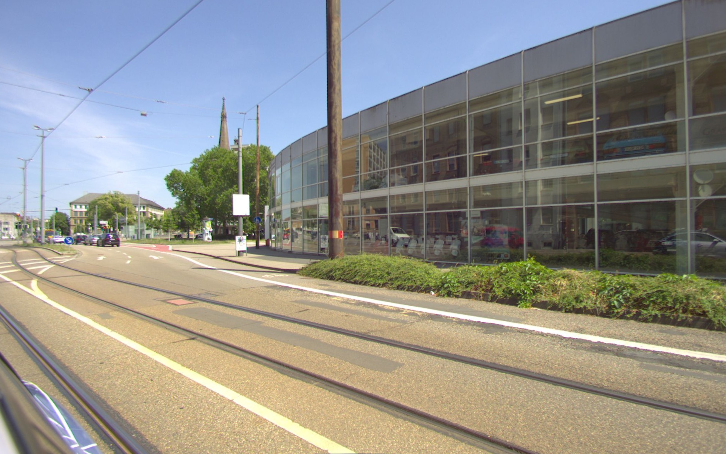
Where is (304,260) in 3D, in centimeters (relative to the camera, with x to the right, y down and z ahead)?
(-282, 181, 2008)

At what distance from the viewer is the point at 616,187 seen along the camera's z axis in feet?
37.7

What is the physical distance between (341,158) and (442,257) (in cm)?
1075

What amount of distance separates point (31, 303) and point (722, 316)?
506 inches

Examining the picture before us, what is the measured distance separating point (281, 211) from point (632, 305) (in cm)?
2279

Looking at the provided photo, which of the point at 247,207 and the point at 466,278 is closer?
the point at 466,278

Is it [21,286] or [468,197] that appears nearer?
[21,286]

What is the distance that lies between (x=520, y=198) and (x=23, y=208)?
7773cm

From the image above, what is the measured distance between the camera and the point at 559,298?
7146 millimetres

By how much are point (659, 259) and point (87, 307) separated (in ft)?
44.6

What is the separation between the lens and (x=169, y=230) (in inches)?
2658

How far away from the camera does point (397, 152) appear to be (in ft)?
68.9

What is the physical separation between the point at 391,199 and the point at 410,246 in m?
2.36

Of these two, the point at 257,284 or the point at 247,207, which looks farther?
the point at 247,207

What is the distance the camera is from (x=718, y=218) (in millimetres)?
9147

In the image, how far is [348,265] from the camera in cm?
1167

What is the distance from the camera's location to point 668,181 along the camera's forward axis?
10613mm

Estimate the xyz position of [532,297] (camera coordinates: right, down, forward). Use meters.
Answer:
(3.43, 1.36, 7.36)

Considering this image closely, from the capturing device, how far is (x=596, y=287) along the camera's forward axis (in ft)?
22.9

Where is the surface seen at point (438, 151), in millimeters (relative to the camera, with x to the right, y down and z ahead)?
(4719, -4195, 21841)

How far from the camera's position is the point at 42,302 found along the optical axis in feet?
27.5

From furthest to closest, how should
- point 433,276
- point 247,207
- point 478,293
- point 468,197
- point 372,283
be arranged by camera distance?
point 247,207, point 468,197, point 372,283, point 433,276, point 478,293

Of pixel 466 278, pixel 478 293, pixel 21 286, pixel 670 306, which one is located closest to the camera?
pixel 670 306
